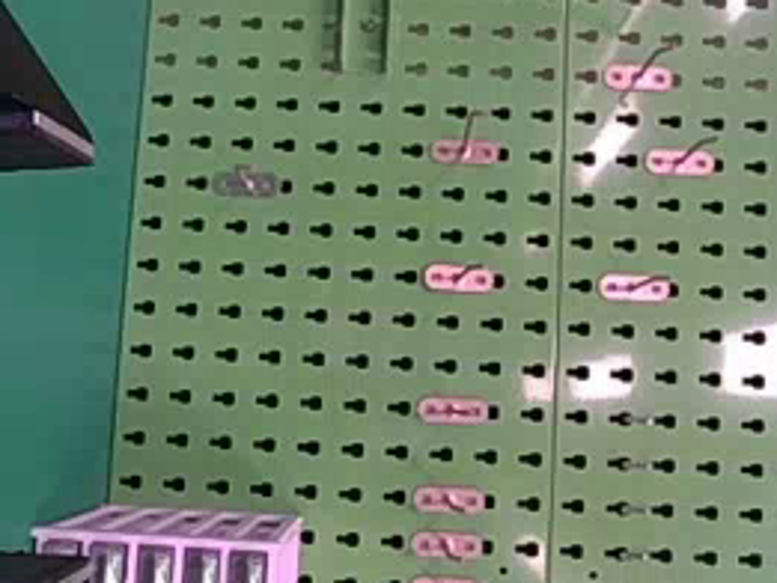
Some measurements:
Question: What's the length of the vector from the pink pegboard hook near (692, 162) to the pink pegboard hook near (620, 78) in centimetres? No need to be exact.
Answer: 13 centimeters

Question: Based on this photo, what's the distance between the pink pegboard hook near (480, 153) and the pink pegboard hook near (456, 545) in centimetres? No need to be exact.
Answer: 45 centimeters

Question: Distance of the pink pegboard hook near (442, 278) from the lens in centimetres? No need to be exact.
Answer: 73 centimeters

